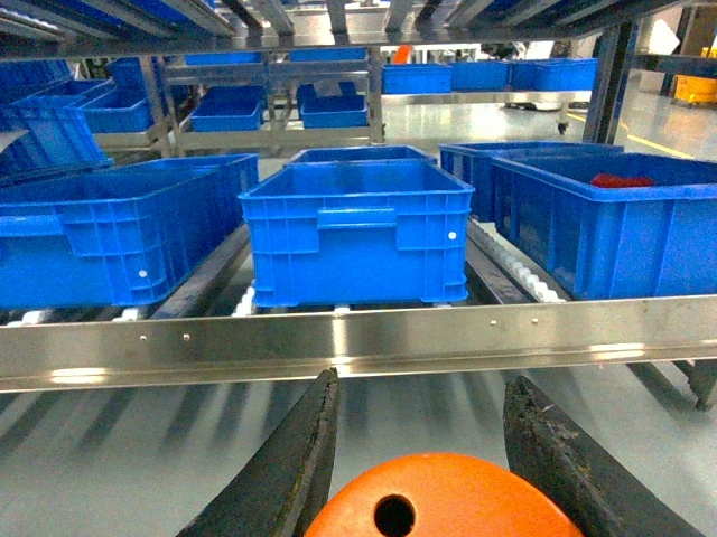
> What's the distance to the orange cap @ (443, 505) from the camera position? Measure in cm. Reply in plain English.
As far as I can tell, the orange cap @ (443, 505) is 6.3cm from the camera.
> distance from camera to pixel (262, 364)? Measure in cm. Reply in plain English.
As far as I can tell, pixel (262, 364) is 61.2cm from the camera.
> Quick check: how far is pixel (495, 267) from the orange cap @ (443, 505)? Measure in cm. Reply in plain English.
Going straight from pixel (495, 267) to the orange cap @ (443, 505) covers 70.8cm.
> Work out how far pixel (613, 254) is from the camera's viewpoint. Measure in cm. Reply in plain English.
The distance from the camera to pixel (613, 254) is 61.0cm.
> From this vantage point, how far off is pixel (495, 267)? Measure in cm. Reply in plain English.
Along the camera's viewing axis, pixel (495, 267) is 73.9cm out.
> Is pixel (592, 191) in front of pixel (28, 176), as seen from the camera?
Yes.
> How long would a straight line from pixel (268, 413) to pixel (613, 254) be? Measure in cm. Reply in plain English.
The Euclidean distance from pixel (268, 413) to pixel (613, 254) measures 70.1cm.
